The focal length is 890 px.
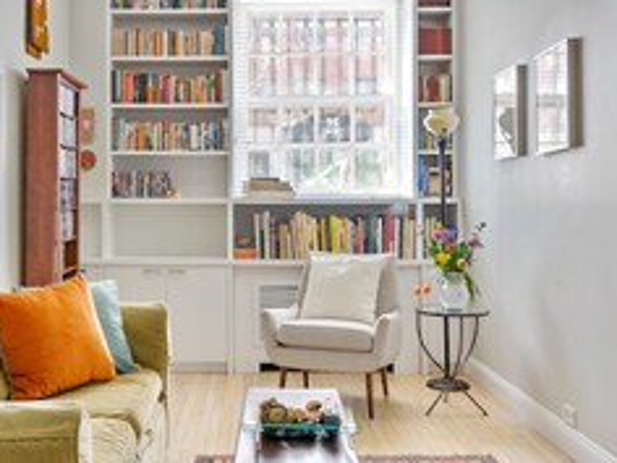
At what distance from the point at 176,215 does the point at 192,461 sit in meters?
2.68

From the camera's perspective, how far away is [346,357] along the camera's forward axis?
498cm

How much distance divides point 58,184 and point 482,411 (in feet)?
8.77

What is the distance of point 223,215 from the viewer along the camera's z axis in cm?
640

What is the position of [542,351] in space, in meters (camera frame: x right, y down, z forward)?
(1.17, 0.61, 4.69)

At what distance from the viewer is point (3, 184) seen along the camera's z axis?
451 centimetres

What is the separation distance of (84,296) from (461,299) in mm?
2431

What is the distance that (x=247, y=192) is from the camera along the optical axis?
6257 mm

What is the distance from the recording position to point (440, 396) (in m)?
5.38

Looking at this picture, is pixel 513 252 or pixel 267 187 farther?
pixel 267 187

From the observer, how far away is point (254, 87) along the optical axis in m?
6.39

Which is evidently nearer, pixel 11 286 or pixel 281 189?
pixel 11 286

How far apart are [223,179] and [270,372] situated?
1.42 m

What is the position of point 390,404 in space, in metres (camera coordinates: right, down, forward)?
(0.46, 0.99, 5.23)

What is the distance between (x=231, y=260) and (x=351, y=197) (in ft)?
3.11

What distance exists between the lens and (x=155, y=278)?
6029 millimetres

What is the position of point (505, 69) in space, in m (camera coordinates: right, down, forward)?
(1.12, -0.94, 5.21)

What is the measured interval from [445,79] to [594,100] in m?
2.53

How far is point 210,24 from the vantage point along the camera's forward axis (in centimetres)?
632

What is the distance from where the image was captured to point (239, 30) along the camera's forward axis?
6.27 metres
